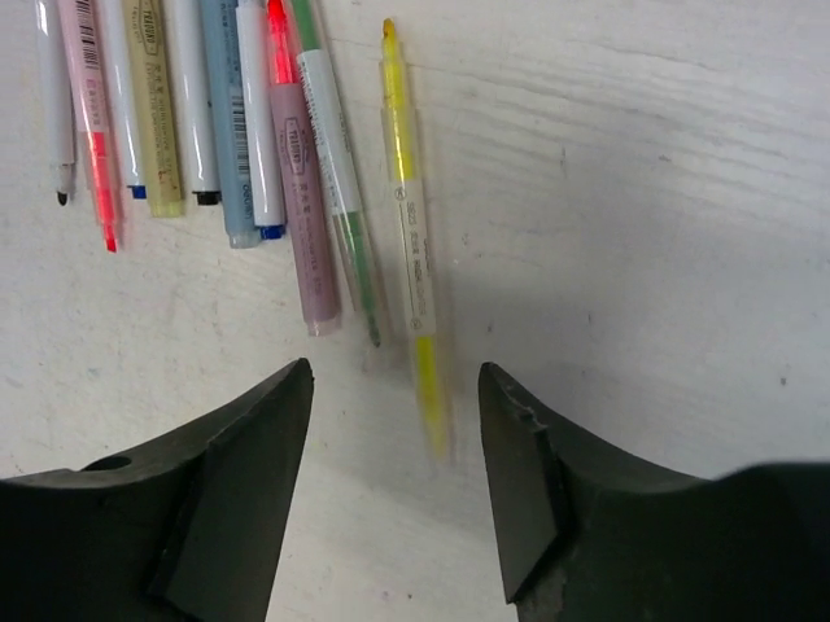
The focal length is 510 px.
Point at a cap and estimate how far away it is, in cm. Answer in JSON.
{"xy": [272, 232], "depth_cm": 17.2}
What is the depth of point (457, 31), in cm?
14.2
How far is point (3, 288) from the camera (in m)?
0.24
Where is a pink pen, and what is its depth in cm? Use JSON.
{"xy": [295, 139], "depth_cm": 15.9}
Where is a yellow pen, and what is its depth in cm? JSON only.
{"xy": [398, 113], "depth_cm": 15.2}
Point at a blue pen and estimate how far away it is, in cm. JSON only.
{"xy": [235, 210], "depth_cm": 17.2}
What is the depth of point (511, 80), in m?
0.14
